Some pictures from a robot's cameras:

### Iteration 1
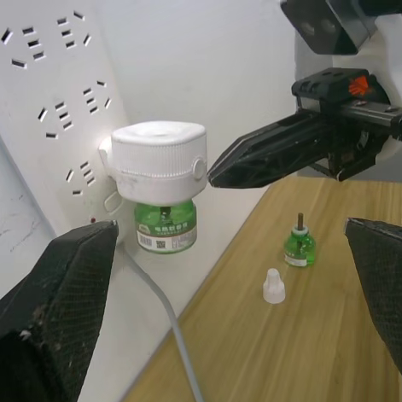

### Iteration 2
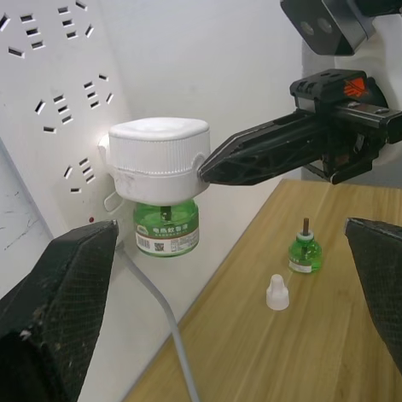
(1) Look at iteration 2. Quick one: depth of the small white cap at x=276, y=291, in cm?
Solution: 39.9 cm.
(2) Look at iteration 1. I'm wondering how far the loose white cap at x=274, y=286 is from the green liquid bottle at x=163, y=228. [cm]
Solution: 23.9 cm.
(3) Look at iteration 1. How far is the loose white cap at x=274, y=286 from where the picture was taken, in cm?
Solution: 41.1 cm.
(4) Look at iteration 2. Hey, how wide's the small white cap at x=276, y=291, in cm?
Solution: 2.5 cm.
